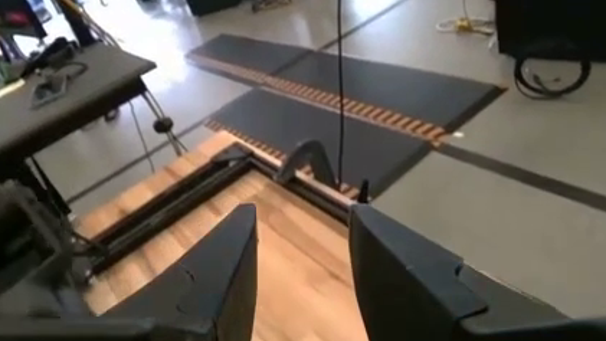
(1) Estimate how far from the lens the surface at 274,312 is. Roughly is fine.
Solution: ~0.6 meters
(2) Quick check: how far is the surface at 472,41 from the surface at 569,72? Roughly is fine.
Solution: ~0.7 meters
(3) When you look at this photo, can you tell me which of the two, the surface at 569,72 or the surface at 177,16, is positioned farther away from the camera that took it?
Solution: The surface at 177,16
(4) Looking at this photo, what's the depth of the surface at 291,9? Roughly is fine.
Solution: ~4.4 meters
